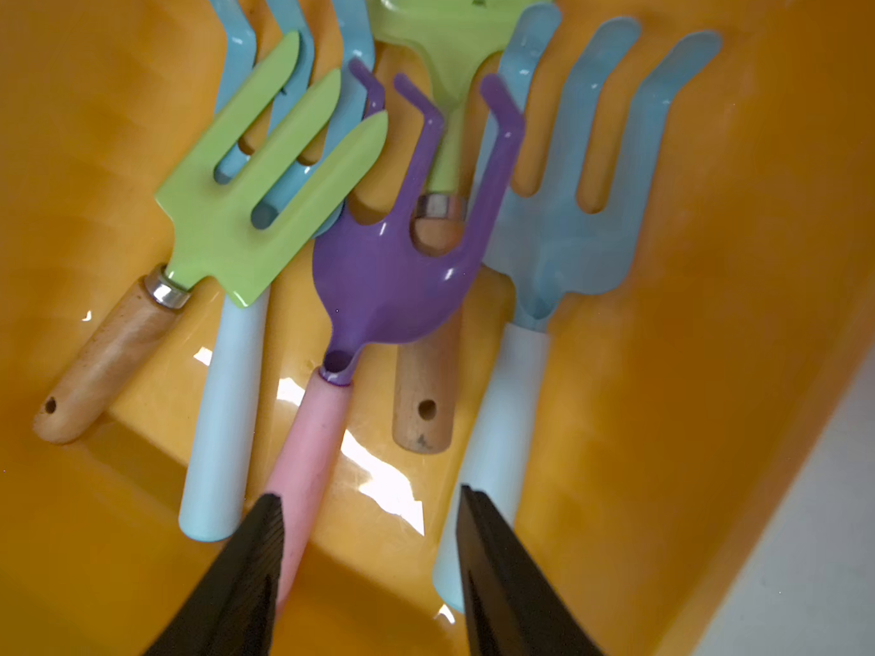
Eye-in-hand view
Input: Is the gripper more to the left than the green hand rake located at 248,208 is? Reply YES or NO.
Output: NO
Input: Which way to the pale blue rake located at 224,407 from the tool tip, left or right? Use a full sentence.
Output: The pale blue rake located at 224,407 lies to the gripper's left.
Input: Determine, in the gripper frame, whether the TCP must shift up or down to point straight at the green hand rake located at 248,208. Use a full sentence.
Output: In the gripper frame, pointing straight at the green hand rake located at 248,208 requires the gripper to move up.
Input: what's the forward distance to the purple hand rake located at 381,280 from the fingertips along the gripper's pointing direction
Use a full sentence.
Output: Along the tool axis, the purple hand rake located at 381,280 sits beyond the tool tip by 7.8 cm.
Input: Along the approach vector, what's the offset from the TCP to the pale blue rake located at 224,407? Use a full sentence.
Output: Measured along the approach axis, the fingertips are short of the pale blue rake located at 224,407 by 7.0 cm.
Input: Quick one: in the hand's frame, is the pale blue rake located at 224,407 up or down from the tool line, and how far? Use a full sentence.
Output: For the arm to point straight at the pale blue rake located at 224,407, its up/down shift in the gripper frame is 3.6 cm down.
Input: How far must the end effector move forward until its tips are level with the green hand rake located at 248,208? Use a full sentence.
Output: The forward distance from the fingertips along the tool axis to the green hand rake located at 248,208 is 9.9 cm.
